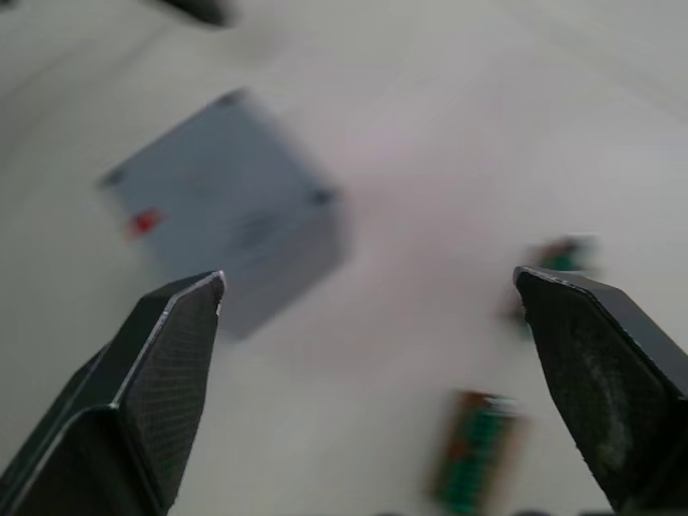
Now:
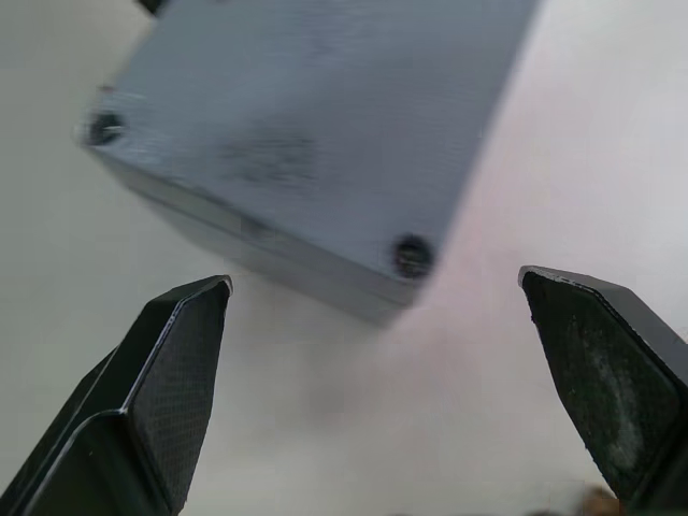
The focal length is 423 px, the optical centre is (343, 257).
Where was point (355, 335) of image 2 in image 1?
[265, 354]
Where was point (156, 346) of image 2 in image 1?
on the gripper
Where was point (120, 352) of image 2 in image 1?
on the gripper
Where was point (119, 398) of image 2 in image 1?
on the gripper
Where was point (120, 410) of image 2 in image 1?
on the gripper
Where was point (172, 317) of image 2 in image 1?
on the gripper
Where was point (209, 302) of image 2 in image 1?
on the gripper
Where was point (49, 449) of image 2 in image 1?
on the gripper
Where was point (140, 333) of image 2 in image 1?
on the gripper
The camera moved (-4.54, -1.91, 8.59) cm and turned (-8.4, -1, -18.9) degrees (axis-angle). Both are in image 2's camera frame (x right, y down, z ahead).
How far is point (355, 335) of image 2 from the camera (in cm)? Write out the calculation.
In image 1: (265, 354)
Lens distortion: small
Without the rotation = (265, 354) rotated by (8.4, 1, 18.9) degrees = (257, 263)
Parallax in x = 257 − 355 = -98 px
Pixels from centre = 257 − 343 = -86 px
Depth = (focal length × move right − pixels from centre × move ahead) ÷ parallax = (423 × (-4.54) − (-86) × 8.59) ÷ (-98) = (-1920.42 − (-738.74)) ÷ (-98) = -1181.68 ÷ (-98) = 12.1 cm
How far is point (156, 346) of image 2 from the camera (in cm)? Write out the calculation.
In image 1: it moves with the camera, so can't triangulate
Depth by eye ≈ 6.5 cm
